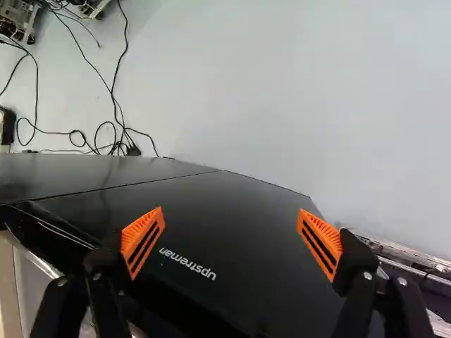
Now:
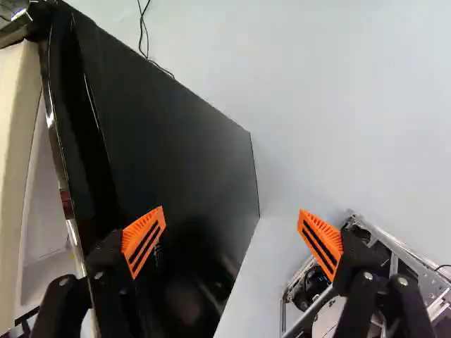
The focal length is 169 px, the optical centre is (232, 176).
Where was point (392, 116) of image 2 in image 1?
[349, 128]
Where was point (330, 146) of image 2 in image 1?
[302, 167]
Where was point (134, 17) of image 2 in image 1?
[105, 95]
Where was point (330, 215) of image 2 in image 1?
hidden
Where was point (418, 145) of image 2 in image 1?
[382, 148]
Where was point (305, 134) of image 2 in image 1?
[276, 162]
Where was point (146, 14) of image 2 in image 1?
[115, 90]
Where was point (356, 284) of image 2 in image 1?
on the gripper
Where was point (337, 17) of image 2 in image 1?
[274, 56]
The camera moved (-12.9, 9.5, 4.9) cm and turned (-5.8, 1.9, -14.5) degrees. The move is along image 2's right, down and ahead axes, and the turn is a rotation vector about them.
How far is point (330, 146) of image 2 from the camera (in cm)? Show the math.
Match in image 1: (302, 167)
Lens distortion: small
Corrected for the turn = (302, 167) rotated by (5.8, -1.9, 14.5) degrees = (298, 167)
Disparity in x = 298 − 330 = -32 px
Pixels from centre = 298 − 232 = 66 px
Depth = (focal length × move right − pixels from centre × move ahead) ÷ disparity = (169 × (-12.9) − 66 × 4.9) ÷ (-32) = (-2180.1 − 323.4) ÷ (-32) = -2503.5 ÷ (-32) = 78.2 cm
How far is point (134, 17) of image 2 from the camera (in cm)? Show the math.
Match in image 1: (105, 95)
Lens distortion: too large to triangulate
Depth ≈ 100.9 cm
